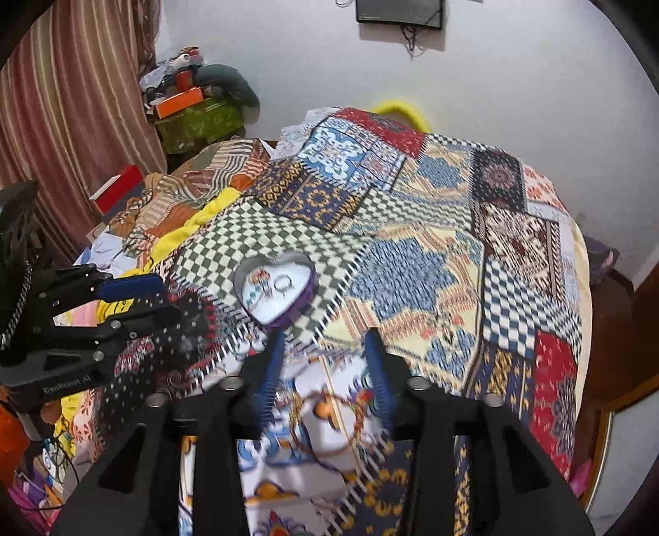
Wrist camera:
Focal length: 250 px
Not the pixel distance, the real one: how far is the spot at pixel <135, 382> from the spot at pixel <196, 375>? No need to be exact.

95 millimeters.

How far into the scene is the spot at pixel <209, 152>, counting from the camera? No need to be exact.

982 millimeters.

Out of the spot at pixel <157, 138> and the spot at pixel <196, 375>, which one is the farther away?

The spot at pixel <157, 138>.

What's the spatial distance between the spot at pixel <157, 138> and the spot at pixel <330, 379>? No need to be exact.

1868 millimeters.

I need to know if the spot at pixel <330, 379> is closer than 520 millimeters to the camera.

Yes.

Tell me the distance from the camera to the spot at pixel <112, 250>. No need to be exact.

609 millimeters.

